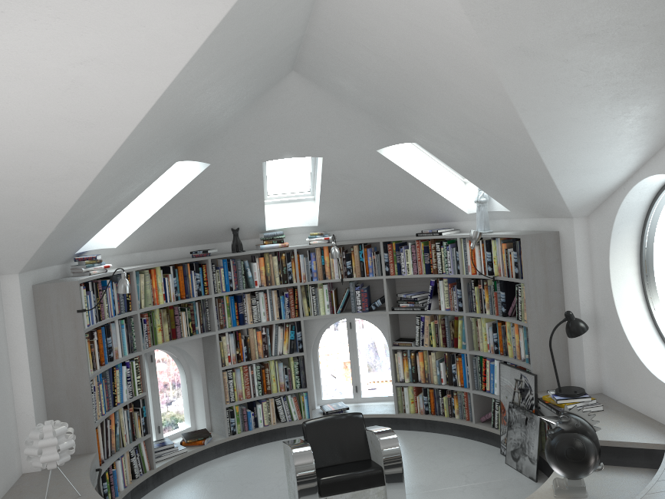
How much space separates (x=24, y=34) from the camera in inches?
105

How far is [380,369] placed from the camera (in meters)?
32.3

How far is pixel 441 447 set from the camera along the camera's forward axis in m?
6.67

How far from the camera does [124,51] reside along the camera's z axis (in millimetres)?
2834

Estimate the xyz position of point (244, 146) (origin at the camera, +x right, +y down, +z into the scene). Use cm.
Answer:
(-78, -92, 604)

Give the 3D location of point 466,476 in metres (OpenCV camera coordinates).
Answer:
(1.17, 1.97, 5.95)

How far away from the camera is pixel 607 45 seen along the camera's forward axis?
3.26 m

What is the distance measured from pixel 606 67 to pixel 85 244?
4.47 metres

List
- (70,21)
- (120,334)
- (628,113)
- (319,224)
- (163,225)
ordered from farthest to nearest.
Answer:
(319,224), (163,225), (120,334), (628,113), (70,21)

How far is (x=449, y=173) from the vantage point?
6668mm

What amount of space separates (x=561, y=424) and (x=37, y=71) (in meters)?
3.50

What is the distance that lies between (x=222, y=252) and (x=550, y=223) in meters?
3.45

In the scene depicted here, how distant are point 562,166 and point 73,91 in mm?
3094

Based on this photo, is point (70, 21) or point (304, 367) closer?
point (70, 21)

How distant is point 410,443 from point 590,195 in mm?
3172

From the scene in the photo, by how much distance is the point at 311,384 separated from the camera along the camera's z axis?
25.4 ft

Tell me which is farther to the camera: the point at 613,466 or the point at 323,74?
the point at 323,74

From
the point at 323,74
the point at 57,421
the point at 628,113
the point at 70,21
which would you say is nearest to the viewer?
the point at 70,21

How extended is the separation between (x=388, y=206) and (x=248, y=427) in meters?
2.75

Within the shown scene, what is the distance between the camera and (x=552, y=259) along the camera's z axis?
19.1 feet

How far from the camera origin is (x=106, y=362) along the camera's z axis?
5.89 meters

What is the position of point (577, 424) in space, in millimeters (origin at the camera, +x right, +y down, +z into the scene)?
(1510, 1076, 4190)

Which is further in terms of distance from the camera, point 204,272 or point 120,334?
point 204,272
